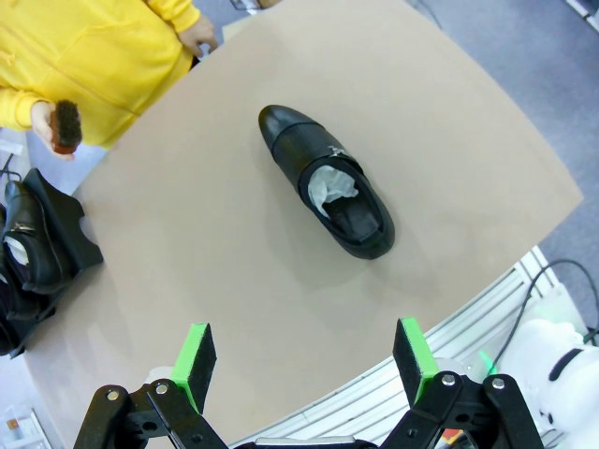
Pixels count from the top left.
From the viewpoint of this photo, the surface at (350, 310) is 45.4 cm away.
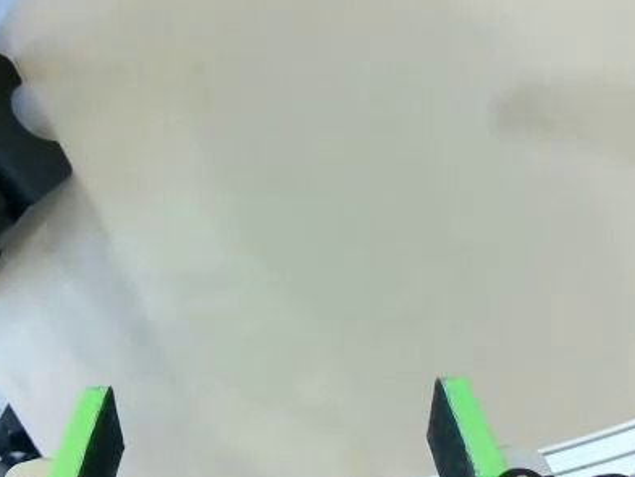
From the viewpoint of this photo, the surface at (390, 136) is 38.5 cm away.
